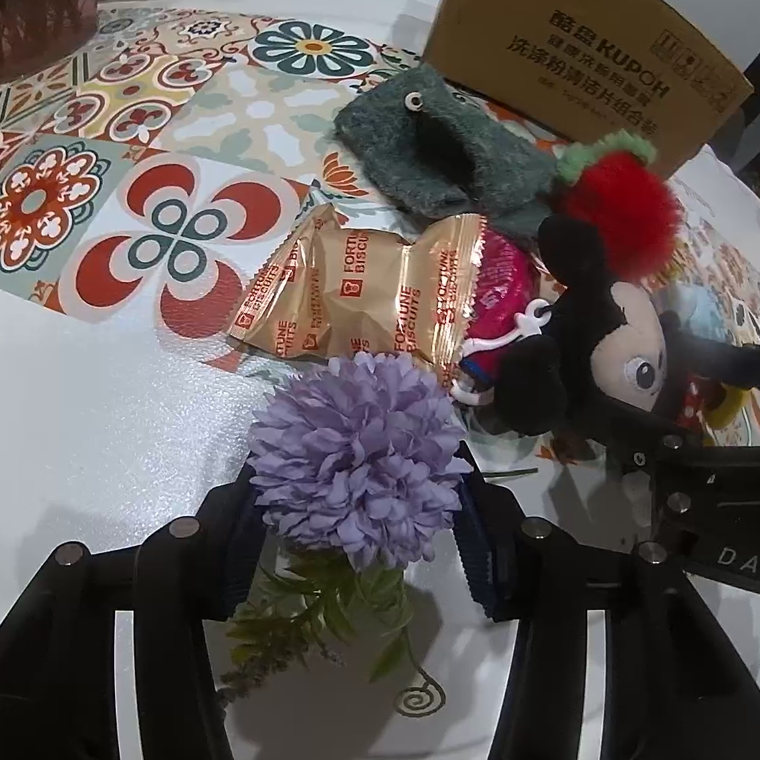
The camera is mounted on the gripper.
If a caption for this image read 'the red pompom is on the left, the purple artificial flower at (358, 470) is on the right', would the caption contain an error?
yes
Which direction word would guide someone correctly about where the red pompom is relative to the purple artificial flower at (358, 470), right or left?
right
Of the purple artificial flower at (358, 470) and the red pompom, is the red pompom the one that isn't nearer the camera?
yes
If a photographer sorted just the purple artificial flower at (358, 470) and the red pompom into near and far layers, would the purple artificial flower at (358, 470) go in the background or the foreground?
the foreground
